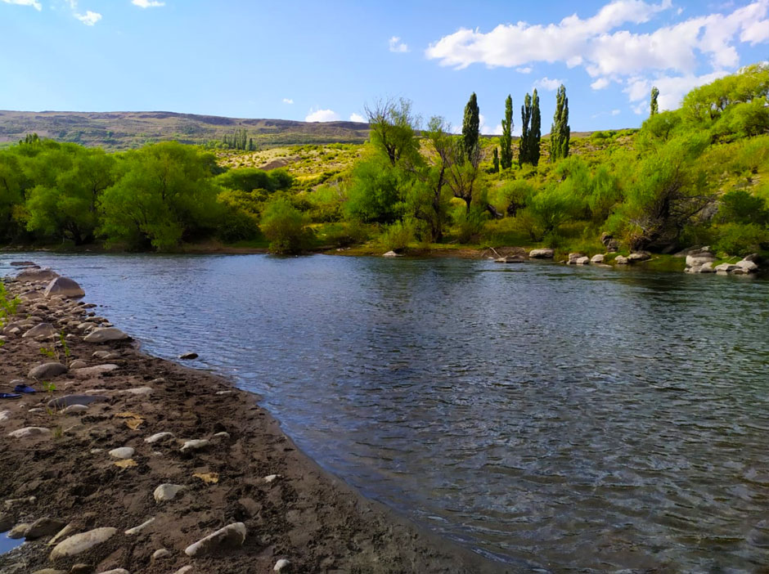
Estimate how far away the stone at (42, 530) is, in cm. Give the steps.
Endpoints: (24, 533), (65, 522)
True size ≈ 38.0 cm
Size in pixels = √((65 − 24)² + (533 − 522)²) = 42 px
Focal length ≈ 470 px
Distance = focal length × true size ÷ size in pixels = 470 × 38.0 ÷ 42 = 425.2 cm
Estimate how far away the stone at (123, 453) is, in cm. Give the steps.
Endpoints: (108, 454), (134, 452)
True size ≈ 32.7 cm
Size in pixels = √((134 − 108)² + (454 − 452)²) = 26 px
Distance = focal length × true size ÷ size in pixels = 470 × 32.7 ÷ 26 = 591.1 cm
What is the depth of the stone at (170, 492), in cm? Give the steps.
Endpoints: (153, 493), (183, 490)
True size ≈ 32.3 cm
Size in pixels = √((183 − 153)² + (493 − 490)²) = 30 px
Distance = focal length × true size ÷ size in pixels = 470 × 32.3 ÷ 30 = 506.0 cm
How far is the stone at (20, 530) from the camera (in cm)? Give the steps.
Endpoints: (6, 532), (28, 530)
True size ≈ 19.4 cm
Size in pixels = √((28 − 6)² + (532 − 530)²) = 22 px
Distance = focal length × true size ÷ size in pixels = 470 × 19.4 ÷ 22 = 414.5 cm
